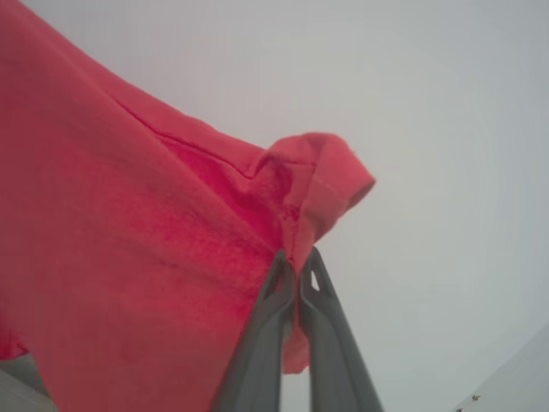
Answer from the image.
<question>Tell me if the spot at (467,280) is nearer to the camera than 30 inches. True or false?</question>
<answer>true</answer>
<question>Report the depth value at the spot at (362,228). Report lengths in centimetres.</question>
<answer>Somewhere near 41.4 centimetres.</answer>
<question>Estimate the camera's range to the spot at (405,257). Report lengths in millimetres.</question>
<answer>Somewhere near 419 millimetres.</answer>
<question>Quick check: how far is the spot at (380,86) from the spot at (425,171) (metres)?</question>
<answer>Around 0.135 metres.</answer>
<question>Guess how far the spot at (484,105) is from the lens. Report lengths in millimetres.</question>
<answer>The depth is 368 millimetres.</answer>
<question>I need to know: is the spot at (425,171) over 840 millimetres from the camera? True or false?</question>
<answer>false</answer>
